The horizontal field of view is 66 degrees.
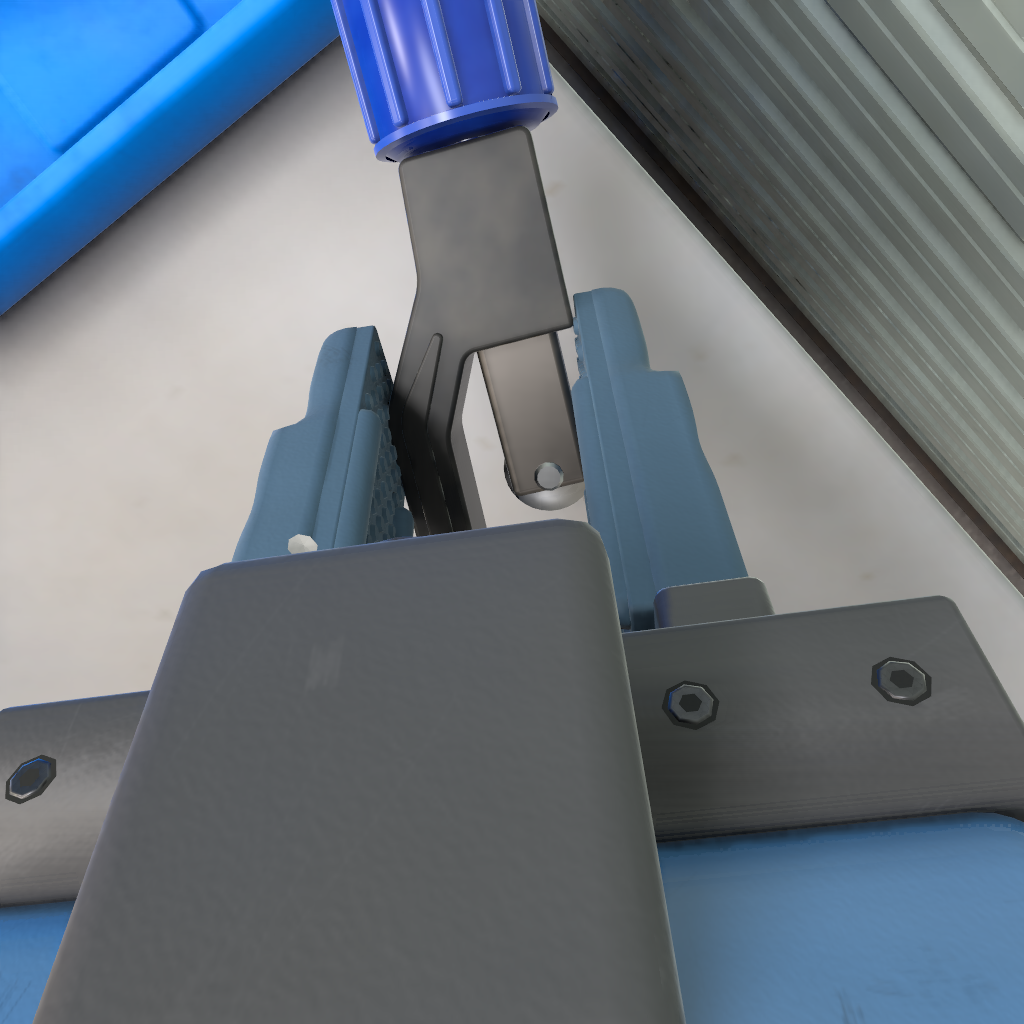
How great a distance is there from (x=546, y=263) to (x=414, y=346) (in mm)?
27

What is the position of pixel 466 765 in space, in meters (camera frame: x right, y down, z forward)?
(-0.003, 0.014, 0.044)

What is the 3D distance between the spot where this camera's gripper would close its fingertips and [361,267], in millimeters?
100

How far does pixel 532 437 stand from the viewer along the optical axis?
0.149 m

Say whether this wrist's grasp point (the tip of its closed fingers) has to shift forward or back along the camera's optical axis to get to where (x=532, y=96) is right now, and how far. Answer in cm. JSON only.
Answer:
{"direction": "back", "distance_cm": 2.8}

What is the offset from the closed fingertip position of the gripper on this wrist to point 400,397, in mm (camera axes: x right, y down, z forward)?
(-15, 7, -11)

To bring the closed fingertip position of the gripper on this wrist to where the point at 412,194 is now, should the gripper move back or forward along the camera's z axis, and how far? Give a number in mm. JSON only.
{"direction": "back", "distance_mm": 21}

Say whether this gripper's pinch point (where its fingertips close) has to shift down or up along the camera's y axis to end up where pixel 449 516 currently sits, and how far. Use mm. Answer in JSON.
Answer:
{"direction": "down", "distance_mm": 29}

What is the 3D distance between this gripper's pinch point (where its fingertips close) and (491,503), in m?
0.098

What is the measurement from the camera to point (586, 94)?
0.968m

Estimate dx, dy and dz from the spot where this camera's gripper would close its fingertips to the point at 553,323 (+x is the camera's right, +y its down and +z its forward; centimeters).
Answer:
(1.2, -0.5, -1.6)

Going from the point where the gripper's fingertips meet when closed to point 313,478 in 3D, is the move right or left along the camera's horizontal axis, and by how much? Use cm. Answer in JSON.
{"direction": "left", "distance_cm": 2.4}

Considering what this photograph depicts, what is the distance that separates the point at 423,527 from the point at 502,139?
7.0 cm

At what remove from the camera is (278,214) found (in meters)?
0.234

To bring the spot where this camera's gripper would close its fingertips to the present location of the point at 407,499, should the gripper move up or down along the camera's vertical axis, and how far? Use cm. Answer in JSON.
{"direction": "down", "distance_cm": 2.5}

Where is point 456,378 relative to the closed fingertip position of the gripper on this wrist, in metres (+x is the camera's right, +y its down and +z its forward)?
(-0.005, 0.004, -0.013)

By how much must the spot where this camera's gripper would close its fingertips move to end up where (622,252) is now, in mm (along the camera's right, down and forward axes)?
(37, -48, 75)

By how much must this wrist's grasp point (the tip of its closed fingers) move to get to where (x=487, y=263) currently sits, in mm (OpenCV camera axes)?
(1, -15, -19)

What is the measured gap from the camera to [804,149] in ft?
2.133

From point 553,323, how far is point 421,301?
2.4 cm
